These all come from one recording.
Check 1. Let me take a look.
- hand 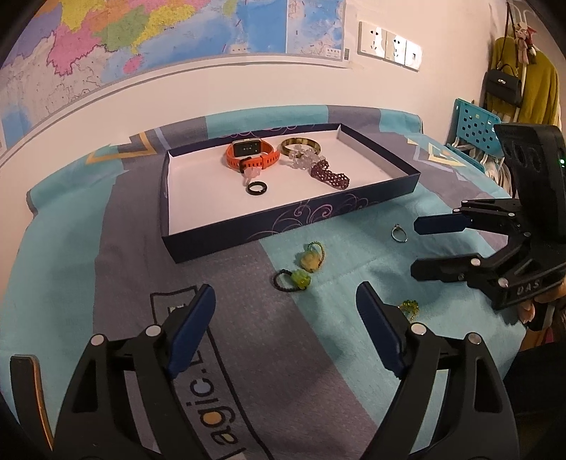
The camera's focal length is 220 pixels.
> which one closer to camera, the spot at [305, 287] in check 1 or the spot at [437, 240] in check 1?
spot at [305, 287] in check 1
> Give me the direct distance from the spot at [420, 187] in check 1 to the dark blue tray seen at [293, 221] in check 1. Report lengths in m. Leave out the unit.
0.214
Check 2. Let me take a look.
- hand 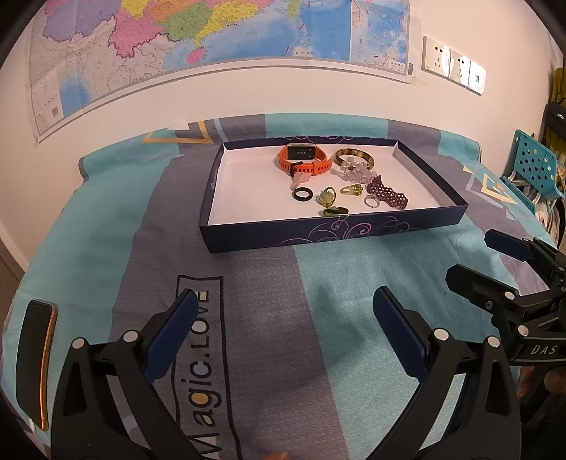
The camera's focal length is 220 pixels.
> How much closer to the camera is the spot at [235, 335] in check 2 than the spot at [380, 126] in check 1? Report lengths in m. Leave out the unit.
0.358
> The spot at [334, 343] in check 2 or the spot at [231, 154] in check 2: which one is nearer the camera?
spot at [334, 343] in check 2
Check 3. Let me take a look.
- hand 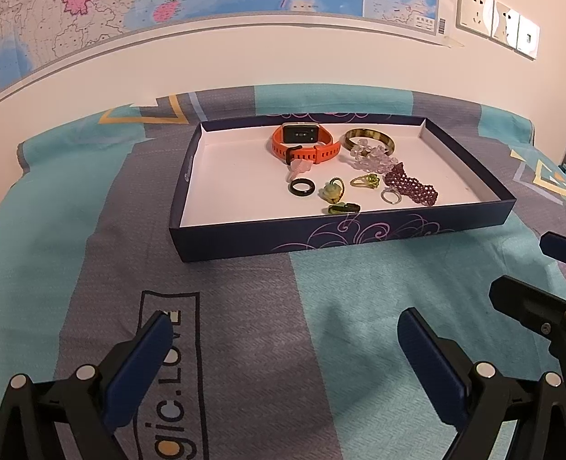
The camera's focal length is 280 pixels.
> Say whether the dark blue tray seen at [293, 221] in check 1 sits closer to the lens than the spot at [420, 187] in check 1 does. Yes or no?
Yes.
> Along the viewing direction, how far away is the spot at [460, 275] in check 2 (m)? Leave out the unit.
0.102
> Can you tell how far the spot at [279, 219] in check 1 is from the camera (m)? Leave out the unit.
0.185
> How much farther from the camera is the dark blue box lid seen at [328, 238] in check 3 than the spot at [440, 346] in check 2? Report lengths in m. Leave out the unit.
0.137
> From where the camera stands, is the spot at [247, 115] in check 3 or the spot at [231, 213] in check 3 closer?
spot at [231, 213] in check 3
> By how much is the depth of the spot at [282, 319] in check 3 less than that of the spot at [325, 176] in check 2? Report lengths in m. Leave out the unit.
0.121
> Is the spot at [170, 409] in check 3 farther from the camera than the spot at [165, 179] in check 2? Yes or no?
No.
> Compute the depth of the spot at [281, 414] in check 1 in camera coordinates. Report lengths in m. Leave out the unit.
0.092
